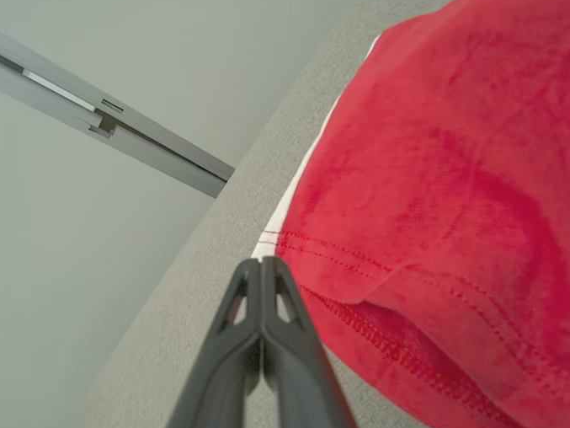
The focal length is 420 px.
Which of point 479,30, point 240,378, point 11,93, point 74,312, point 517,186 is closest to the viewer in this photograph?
point 240,378

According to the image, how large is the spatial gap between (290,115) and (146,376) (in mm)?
300

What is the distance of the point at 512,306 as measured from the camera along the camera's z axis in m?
0.113

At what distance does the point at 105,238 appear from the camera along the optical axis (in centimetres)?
77.3

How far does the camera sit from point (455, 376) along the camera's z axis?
123 mm

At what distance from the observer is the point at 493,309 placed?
0.366 feet

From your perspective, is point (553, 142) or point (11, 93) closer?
point (553, 142)

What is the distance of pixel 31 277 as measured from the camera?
2.504 ft

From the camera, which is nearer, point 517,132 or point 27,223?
point 517,132

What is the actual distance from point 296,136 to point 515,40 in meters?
0.242

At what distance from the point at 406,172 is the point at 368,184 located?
0.014m

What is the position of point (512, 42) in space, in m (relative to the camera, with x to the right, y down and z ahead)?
(0.075, -0.056, 0.146)

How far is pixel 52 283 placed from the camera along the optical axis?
783mm

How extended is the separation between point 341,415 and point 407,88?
119 mm

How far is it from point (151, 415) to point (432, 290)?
33.1 cm

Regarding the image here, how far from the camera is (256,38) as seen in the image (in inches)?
26.42

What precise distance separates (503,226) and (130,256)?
30.71 inches

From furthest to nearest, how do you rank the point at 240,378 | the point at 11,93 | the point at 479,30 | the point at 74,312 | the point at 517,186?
the point at 74,312 > the point at 11,93 > the point at 479,30 > the point at 517,186 > the point at 240,378

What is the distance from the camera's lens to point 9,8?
0.550m

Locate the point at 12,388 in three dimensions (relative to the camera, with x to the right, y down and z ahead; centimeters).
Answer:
(-62.1, 40.0, 87.7)

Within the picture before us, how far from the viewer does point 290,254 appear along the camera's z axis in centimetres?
17.4

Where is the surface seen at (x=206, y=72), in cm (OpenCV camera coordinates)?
(-12.5, -22.9, 67.7)

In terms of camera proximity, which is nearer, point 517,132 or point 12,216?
point 517,132
